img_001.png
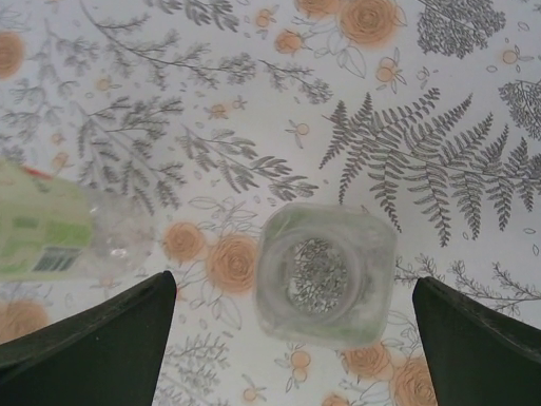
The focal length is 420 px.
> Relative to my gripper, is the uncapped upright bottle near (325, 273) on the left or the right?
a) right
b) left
a
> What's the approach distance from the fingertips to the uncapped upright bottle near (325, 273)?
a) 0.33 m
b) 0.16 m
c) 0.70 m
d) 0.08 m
d
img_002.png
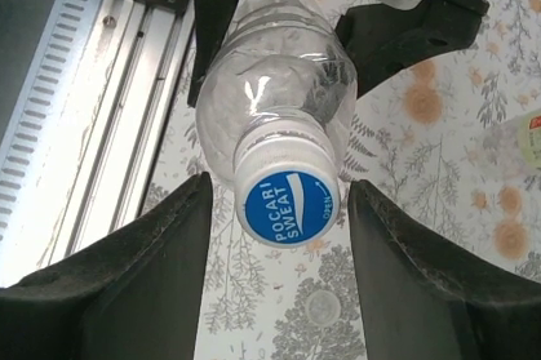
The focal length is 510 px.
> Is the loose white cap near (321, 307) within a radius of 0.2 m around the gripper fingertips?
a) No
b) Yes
a
